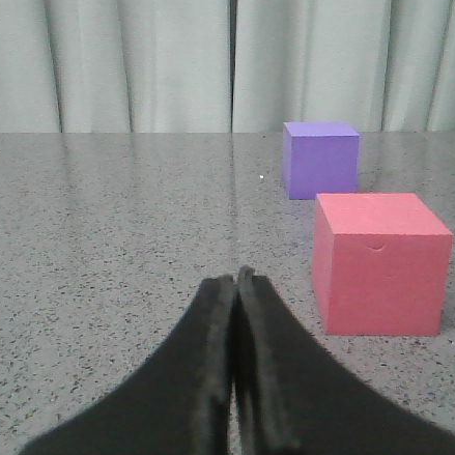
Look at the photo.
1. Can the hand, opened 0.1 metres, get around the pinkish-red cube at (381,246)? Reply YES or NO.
YES.
